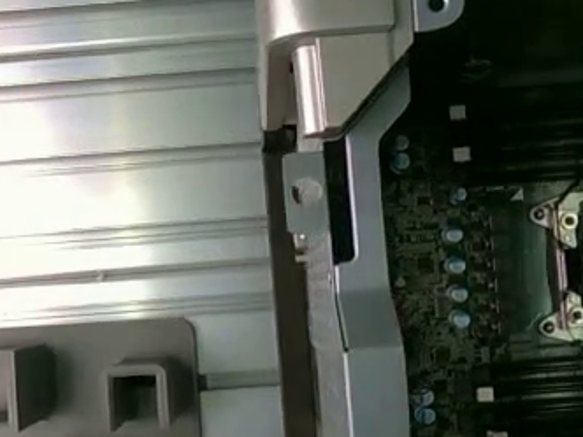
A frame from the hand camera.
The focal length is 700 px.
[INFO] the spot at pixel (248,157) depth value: 36.6 cm
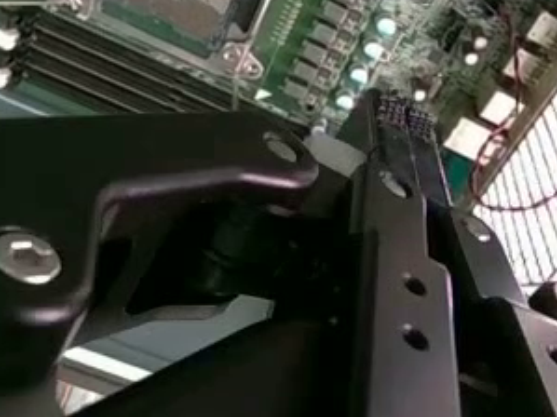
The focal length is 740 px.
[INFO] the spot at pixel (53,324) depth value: 7.2 cm
